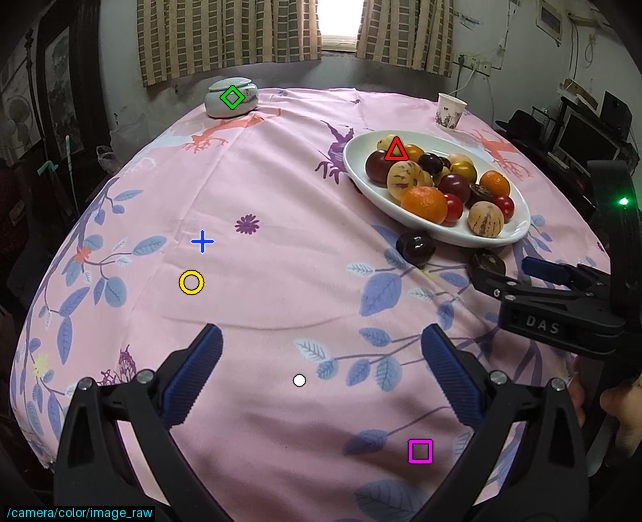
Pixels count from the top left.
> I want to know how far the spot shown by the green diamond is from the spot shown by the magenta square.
roughly 25.6 inches
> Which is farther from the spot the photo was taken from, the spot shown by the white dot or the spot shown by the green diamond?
the spot shown by the green diamond
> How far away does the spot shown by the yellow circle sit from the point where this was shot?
roughly 7.5 inches
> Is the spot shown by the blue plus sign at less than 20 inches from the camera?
yep
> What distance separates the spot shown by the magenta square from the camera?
roughly 3.9 inches
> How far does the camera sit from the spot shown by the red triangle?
roughly 11.8 inches
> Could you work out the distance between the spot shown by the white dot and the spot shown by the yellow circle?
roughly 4.8 inches
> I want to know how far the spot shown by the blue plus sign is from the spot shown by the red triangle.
roughly 10.4 inches
